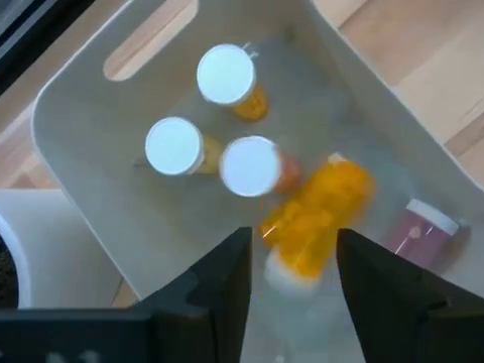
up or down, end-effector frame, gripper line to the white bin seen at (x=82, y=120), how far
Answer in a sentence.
For the arm to point straight at the white bin seen at (x=82, y=120), its up/down shift in the gripper's own frame is 3.0 cm up.
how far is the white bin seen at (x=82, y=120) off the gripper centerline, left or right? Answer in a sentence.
Lining my fingers up with the white bin seen at (x=82, y=120) takes a sideways move of 10.1 cm left.
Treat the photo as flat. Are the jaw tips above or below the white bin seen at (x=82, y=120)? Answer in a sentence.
The jaw tips appear below the white bin seen at (x=82, y=120) in the photo.
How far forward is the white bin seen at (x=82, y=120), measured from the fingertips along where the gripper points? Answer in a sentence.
Along where the gripper points, the separation between its tips and the white bin seen at (x=82, y=120) is 6.5 cm.
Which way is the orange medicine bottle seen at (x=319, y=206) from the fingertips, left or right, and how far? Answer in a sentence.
To be in line with the orange medicine bottle seen at (x=319, y=206), the fingertips should slide 1.8 cm right.
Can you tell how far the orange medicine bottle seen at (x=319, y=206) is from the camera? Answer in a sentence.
From the lens, the orange medicine bottle seen at (x=319, y=206) is about 17.8 cm away.
